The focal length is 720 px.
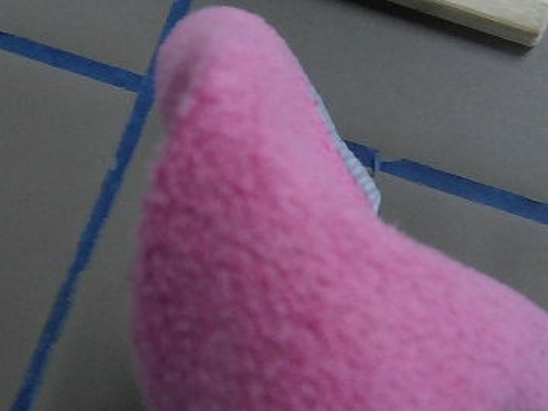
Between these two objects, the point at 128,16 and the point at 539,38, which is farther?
the point at 128,16

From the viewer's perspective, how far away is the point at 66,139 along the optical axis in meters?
0.39

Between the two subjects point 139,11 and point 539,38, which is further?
point 139,11

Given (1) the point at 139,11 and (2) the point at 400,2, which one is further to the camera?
(1) the point at 139,11

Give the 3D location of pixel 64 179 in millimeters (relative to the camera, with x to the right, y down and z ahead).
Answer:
(-110, -14, 383)

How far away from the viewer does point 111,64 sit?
38.8 centimetres

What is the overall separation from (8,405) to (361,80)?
0.24 m

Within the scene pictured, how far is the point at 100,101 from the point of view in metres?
0.39

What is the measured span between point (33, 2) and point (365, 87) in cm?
19.0

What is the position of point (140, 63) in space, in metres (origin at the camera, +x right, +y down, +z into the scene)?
(-0.071, -0.076, 0.385)

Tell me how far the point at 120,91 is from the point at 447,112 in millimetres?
172

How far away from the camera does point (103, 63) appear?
38.9cm

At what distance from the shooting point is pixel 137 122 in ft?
1.25

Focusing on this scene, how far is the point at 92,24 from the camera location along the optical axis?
1.288 ft

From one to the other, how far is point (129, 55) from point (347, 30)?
0.12 meters

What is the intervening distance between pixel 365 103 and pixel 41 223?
0.589ft

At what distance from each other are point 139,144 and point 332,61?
110 mm

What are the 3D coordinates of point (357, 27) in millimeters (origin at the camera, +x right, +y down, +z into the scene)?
(43, -93, 371)

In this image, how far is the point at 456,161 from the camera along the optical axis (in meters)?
0.35

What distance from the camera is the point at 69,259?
0.38m

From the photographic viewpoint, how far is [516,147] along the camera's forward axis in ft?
1.15
